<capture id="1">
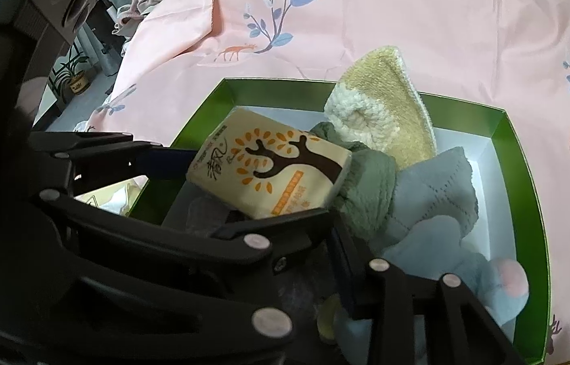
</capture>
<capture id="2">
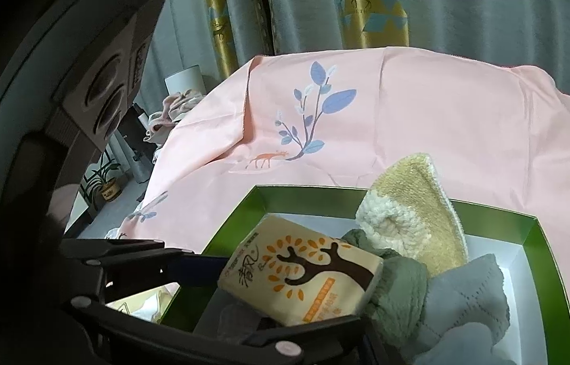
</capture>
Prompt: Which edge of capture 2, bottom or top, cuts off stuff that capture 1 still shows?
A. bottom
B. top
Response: A

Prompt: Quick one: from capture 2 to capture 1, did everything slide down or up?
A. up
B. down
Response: A

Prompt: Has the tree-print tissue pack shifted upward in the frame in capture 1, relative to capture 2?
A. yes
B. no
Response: A

